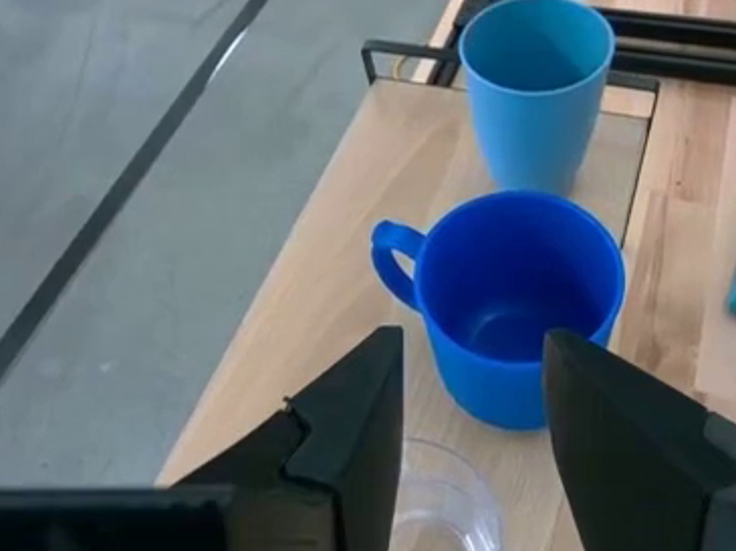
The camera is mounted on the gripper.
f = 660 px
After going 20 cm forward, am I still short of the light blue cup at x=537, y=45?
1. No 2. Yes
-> 2
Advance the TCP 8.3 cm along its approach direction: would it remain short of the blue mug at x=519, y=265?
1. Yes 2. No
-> 1
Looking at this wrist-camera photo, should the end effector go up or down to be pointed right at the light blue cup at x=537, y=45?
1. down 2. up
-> 2
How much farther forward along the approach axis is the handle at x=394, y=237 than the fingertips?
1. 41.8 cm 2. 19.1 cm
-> 2
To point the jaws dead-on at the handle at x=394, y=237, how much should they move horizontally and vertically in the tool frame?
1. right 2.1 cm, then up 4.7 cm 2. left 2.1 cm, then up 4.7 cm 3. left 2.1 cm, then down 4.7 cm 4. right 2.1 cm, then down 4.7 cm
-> 3
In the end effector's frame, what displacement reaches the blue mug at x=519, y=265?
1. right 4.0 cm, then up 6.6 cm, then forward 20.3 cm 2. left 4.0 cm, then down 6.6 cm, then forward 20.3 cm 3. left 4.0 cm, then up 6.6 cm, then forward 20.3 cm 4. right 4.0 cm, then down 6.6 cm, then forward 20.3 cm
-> 4
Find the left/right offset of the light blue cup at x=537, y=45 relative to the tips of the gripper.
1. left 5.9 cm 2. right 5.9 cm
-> 2
